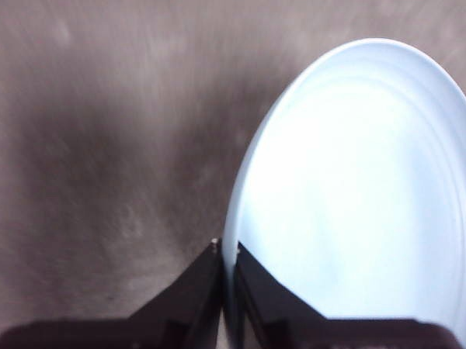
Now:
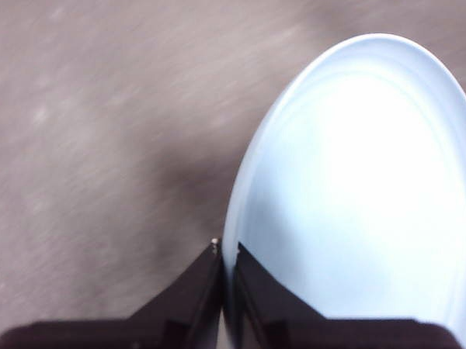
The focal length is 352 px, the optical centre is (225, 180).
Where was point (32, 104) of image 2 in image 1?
[46, 19]
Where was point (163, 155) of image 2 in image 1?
[200, 127]
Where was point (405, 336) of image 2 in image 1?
on the gripper
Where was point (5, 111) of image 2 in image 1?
[9, 17]
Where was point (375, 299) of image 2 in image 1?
hidden
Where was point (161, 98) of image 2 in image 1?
[204, 62]
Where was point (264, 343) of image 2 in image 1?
on the gripper
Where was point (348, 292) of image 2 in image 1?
hidden
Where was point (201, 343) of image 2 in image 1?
on the gripper
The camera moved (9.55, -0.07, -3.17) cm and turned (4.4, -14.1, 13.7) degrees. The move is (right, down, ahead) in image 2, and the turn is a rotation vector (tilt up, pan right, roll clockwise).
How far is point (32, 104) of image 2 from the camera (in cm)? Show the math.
In image 1: (46, 19)
Lens distortion: small
Without the rotation = (46, 19) rotated by (-4.4, 14.1, -13.7) degrees = (122, 95)
Disparity in x = 122 - 32 = 90 px
Pixels from centre = 122 - 225 = -103 px
Depth = (focal length · move right - pixels from centre · move ahead) / disparity = (352 · 9.55 - (-103) · (-3.17)) / 90 = (3361.6 - 326.51) / 90 = 3035.09 / 90 = 33.7 cm
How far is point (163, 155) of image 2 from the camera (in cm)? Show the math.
In image 1: (200, 127)
Lens distortion: small
Without the rotation = (200, 127) rotated by (-4.4, 14.1, -13.7) degrees = (278, 151)
Disparity in x = 278 - 163 = 115 px
Pixels from centre = 278 - 225 = 53 px
Depth = (focal length · move right - pixels from centre · move ahead) / disparity = (352 · 9.55 - 53 · (-3.17)) / 115 = (3361.6 - (-168.01)) / 115 = 3529.61 / 115 = 30.7 cm
